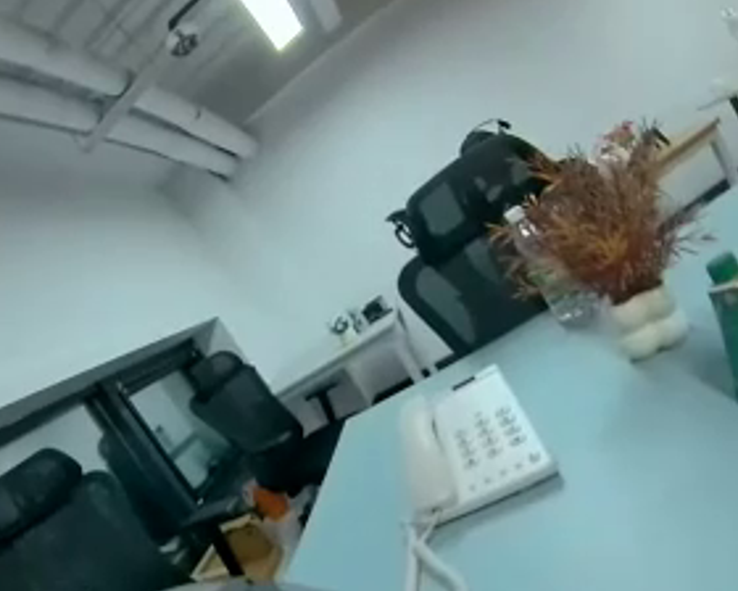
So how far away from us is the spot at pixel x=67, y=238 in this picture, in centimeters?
Somewhere near 176.1 cm.
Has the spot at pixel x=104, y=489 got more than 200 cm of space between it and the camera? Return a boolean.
False
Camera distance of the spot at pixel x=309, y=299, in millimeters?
3230 mm or so.
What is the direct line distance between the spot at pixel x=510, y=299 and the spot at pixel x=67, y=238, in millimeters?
Best guess: 2108 mm.
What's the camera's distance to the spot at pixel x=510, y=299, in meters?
Approximately 0.927 m.
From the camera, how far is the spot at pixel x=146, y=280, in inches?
Roughly 85.6 in from the viewpoint.
